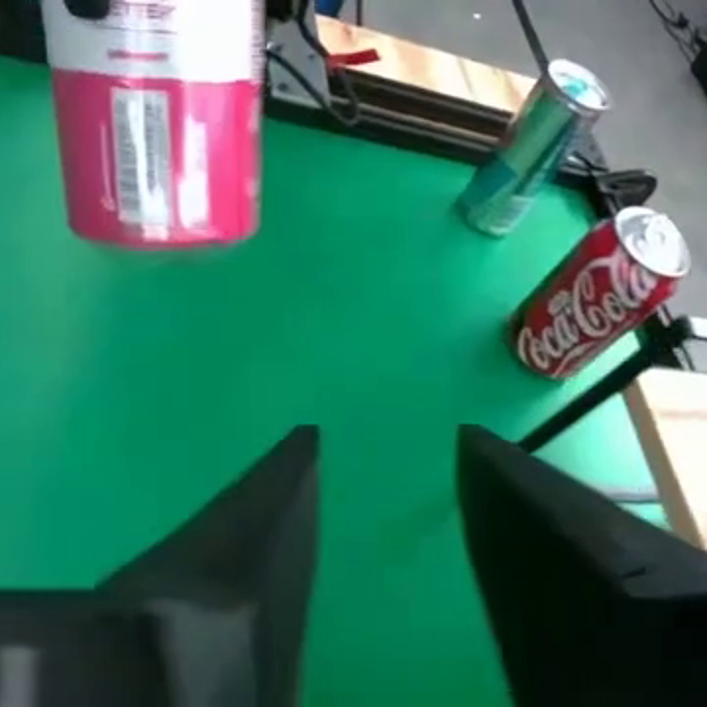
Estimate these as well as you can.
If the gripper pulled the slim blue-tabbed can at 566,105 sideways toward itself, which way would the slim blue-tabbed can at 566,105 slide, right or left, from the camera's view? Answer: left
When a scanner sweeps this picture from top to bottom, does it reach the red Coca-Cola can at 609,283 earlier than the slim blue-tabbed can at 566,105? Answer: no
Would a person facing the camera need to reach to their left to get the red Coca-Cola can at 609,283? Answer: yes
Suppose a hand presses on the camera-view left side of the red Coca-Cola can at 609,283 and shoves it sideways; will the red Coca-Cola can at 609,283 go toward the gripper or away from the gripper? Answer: away from the gripper
